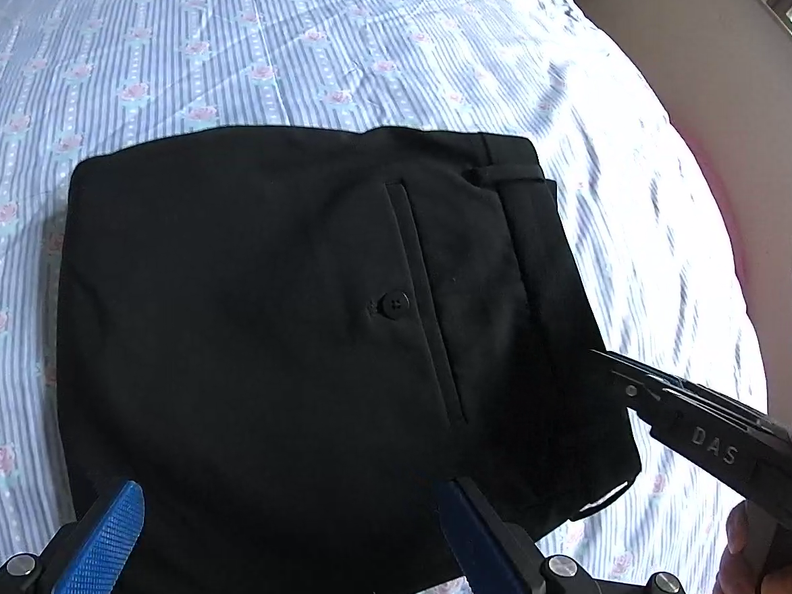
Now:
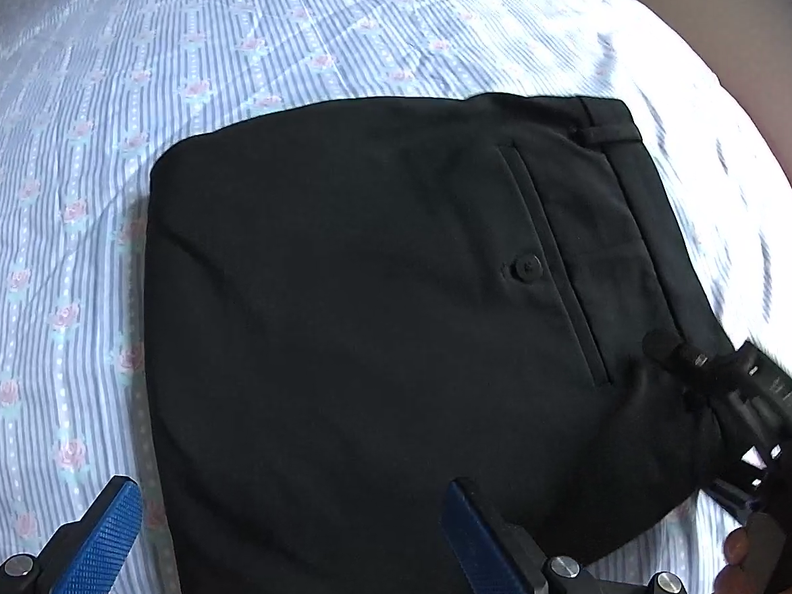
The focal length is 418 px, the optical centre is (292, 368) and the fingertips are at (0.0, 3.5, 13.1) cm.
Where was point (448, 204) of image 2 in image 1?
[326, 239]
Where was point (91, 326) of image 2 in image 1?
[19, 336]
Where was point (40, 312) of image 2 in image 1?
out of view
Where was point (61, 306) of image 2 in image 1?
out of view
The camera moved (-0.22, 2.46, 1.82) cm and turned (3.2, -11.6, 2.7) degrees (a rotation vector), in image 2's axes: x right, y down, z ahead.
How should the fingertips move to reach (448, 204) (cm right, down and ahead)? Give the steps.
In image 1: (326, 239)
Lens distortion: too large to triangulate
Estimated depth ≈ 21.0 cm
Right of the camera ≈ 8.8 cm
Down from the camera ≈ -9.2 cm
Offset = (right, down, depth) - fingertips = (8.8, -9.2, 21.0) - (0.0, 3.5, 13.1) = (8.8, -12.7, 7.9) cm
Would the fingertips close on that exact spot? no
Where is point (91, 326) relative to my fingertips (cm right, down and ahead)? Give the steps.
In image 1: (19, 336)
Lens distortion: large, but it has little effect on this depth
Corrected for the turn = (19, 336) rotated by (-3.2, 11.6, -2.7) degrees = (127, 371)
Disparity in y = 371 - 326 = 45 px
Pixels from centre = 371 - 368 = 3 px
Depth = (focal length · move down - pixels from centre · move ahead) / disparity = (418 · 2.46 - 3 · 1.82) / 45 = (1028.28 - 5.46) / 45 = 1022.82 / 45 = 22.7 cm
Right of the camera ≈ -11.9 cm
Down from the camera ≈ -2.5 cm
Offset = (right, down, depth) - fingertips = (-11.9, -2.5, 22.7) - (0.0, 3.5, 13.1) = (-11.9, -6.0, 9.6) cm
Would the fingertips close on that exact spot? no
